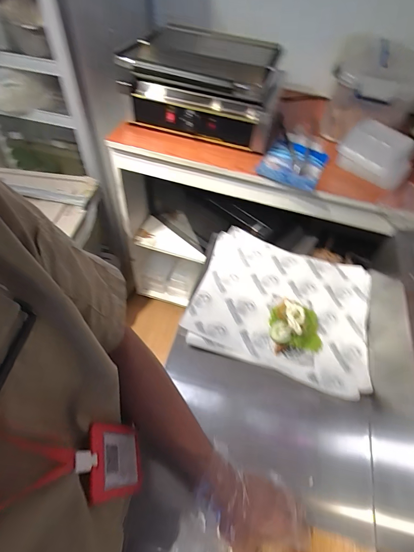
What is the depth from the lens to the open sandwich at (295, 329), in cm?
62.7
